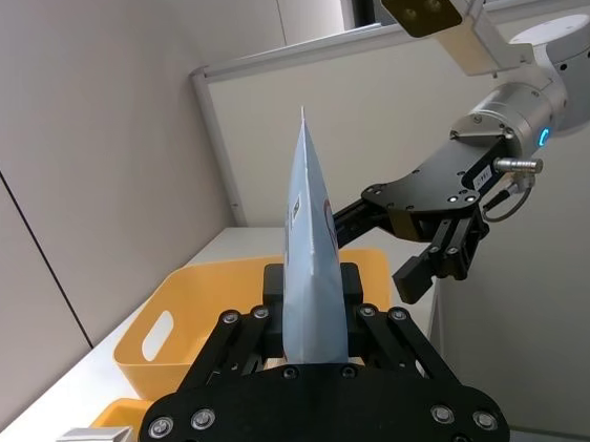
<question>Distance of the spot at pixel <276, 154> from the lens?
[a] 50.1 in [b] 33.1 in</question>
<answer>b</answer>
<question>The spot at pixel <150, 231> or the spot at pixel <171, 382>: which one is nearer the camera?
[a] the spot at pixel <150, 231> [b] the spot at pixel <171, 382></question>
<answer>b</answer>
<question>What's the range from the camera to the spot at pixel <482, 225>?
[a] 2.0 in [b] 4.4 in [c] 9.6 in</question>
<answer>c</answer>
<question>Tell me how far it is between the spot at pixel <276, 154> and the spot at pixel <171, 382>.
[a] 92.5 in [b] 193.4 in [c] 44.2 in [d] 21.1 in</question>
<answer>d</answer>
